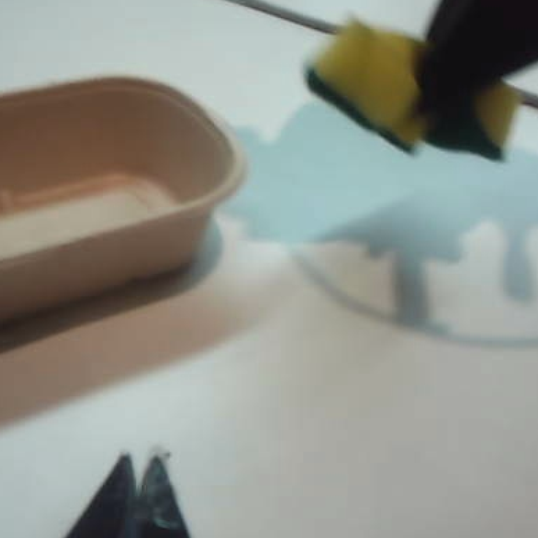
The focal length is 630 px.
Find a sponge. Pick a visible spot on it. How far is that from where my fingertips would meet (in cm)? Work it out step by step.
Where the fingertips would meet: pixel (141, 483), depth ≈ 9.5 cm
Sponge: pixel (363, 72), depth ≈ 25.4 cm
Forward = object depth − fingertip depth = 25.4 − 9.5 = 15.9 cm
Right of the fingertips ≈ 7.3 cm
Down from the fingertips ≈ -10.1 cm
Straight-line distance = √(forward² + right² + down²) = √(15.9² + 7.3² + (-10.1)²) = 20.2 cm
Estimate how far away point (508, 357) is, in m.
0.255
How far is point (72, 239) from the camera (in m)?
0.226
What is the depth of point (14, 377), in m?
0.234
